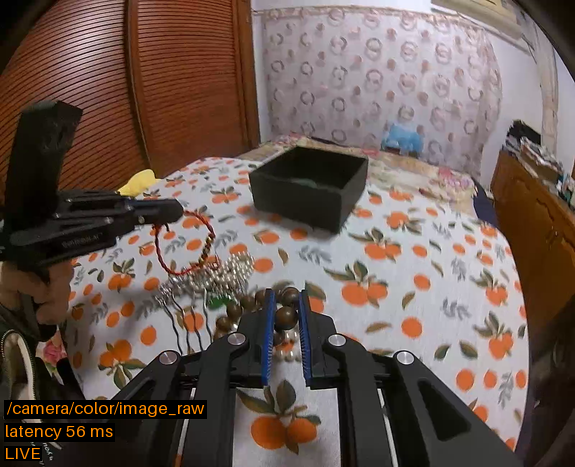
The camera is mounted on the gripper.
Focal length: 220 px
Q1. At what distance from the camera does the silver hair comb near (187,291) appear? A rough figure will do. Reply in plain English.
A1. From the viewpoint of this photo, the silver hair comb near (187,291) is 21 centimeters away.

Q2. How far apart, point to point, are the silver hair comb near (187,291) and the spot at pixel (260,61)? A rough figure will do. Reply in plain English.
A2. The vector from the silver hair comb near (187,291) to the spot at pixel (260,61) has a length of 246 centimeters.

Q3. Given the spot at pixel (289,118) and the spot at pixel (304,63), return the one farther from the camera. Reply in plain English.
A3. Comparing how far the spot at pixel (289,118) and the spot at pixel (304,63) are from the camera, the farther is the spot at pixel (289,118).

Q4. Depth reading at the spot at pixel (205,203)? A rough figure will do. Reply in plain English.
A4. The depth of the spot at pixel (205,203) is 34 centimeters.

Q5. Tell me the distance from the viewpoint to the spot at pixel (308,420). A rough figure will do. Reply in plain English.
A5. In this image, the depth of the spot at pixel (308,420) is roughly 12 centimeters.

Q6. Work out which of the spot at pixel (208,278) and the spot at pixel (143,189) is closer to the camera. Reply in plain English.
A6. Between the spot at pixel (208,278) and the spot at pixel (143,189), the one more in the foreground is the spot at pixel (208,278).

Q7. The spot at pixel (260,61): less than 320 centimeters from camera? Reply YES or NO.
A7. YES

